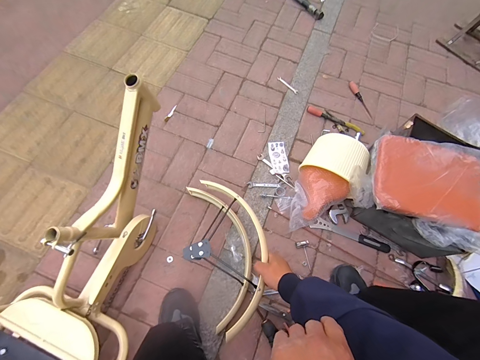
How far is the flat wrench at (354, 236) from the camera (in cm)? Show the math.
Edge pixels: (313, 222), (390, 248)
Real size across the line of sight ≈ 28.5 cm
Size in pixels = √((390 - 313)² + (248 - 222)²) = 81 px
Focal length ≈ 240 px
Depth = focal length × real size / size in pixels = 240 × 28.5 / 81 = 84.4 cm
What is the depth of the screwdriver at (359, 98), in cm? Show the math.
Edge pixels: (352, 81), (372, 119)
Real size across the line of sight ≈ 19.2 cm
Size in pixels = √((372 - 352)² + (119 - 81)²) = 43 px
Depth = focal length × real size / size in pixels = 240 × 19.2 / 43 = 107.2 cm
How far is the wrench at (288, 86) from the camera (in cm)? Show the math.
Edge pixels: (277, 77), (298, 93)
Real size across the line of sight ≈ 12.0 cm
Size in pixels = √((298 - 277)² + (93 - 77)²) = 26 px
Depth = focal length × real size / size in pixels = 240 × 12.0 / 26 = 110.8 cm
